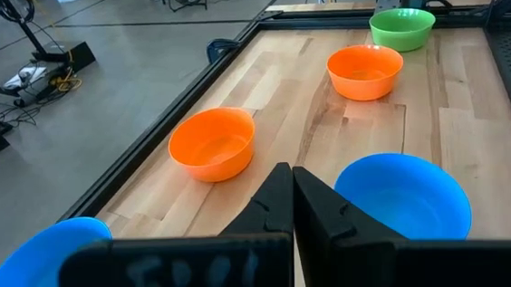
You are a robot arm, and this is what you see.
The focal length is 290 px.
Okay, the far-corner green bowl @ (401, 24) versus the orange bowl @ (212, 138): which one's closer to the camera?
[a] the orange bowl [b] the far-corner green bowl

[a]

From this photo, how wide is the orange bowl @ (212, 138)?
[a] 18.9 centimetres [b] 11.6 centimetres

[b]

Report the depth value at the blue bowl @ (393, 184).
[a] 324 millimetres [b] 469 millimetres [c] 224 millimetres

[a]

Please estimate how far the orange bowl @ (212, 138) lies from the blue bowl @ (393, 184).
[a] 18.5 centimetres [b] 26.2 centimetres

[b]

